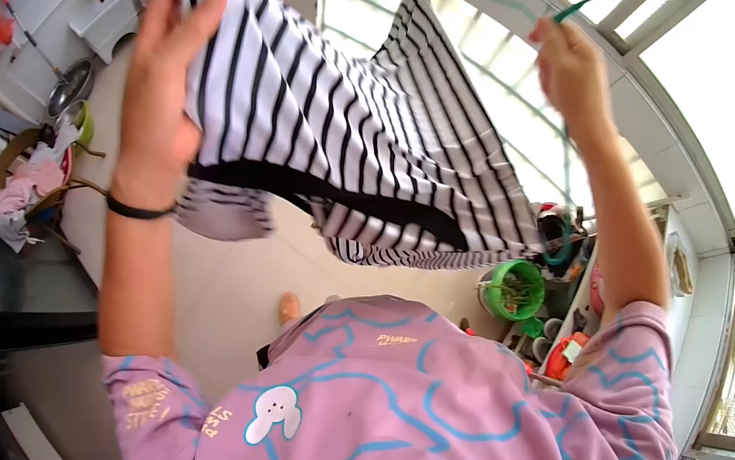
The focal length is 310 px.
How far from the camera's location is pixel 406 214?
33.0cm

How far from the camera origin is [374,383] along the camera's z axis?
23.1cm

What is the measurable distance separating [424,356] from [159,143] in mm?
280

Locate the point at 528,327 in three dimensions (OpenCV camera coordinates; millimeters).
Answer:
(694, 423, 1144)

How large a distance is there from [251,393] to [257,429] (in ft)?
0.14

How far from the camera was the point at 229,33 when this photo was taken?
0.490ft

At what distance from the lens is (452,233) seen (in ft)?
1.06

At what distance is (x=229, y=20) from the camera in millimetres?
144

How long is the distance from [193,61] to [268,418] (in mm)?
269

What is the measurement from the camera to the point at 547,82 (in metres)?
0.22

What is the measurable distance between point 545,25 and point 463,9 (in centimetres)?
80.0

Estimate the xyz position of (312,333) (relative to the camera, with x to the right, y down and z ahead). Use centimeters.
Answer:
(-6.8, 12.4, 35.1)

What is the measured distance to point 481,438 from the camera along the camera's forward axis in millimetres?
165

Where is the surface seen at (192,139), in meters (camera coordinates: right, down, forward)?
(-0.124, -0.063, 0.184)

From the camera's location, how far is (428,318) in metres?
0.36

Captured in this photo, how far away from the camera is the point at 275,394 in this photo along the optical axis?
0.23 meters
